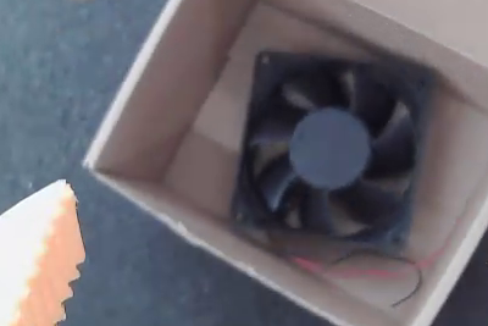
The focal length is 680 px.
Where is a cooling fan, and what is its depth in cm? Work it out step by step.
Position in the image: (331, 148)
Opposite edges: (318, 235), (347, 60)
Size in pixels = sqrt((347 - 318)**2 + (235 - 60)**2) = 177 px
Real size ~ 9.2 cm
Distance = focal length * real size / size in pixels = 680 * 9.2 / 177 = 35.3 cm
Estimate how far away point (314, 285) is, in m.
0.33
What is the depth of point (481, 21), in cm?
26.1
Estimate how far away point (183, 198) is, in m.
0.38
